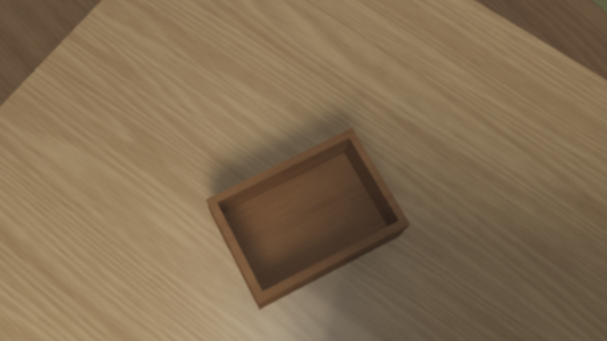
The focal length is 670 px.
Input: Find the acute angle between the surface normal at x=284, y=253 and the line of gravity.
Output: 0°.
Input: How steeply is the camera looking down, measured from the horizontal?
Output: 71°.
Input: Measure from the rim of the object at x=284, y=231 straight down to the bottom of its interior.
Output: 0.9 inches.
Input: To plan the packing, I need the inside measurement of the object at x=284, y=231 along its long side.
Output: 2.9 inches.
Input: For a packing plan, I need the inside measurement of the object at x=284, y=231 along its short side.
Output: 1.9 inches.
